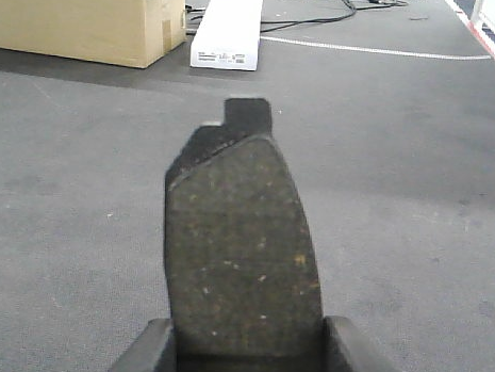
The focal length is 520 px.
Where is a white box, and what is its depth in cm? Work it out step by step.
Pixel: (229, 33)
Opposite edges: (198, 28), (259, 33)
Apparent size = √((259 - 198)² + (33 - 28)²) = 61 px
Physical size ≈ 13.4 cm
Distance from the camera = focal length × physical size / apparent size = 520 × 13.4 / 61 = 114.2 cm
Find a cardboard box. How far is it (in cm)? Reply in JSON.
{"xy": [127, 26], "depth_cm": 101.6}
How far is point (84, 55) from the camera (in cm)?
106.5
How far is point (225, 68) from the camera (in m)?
1.079
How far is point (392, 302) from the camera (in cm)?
50.7
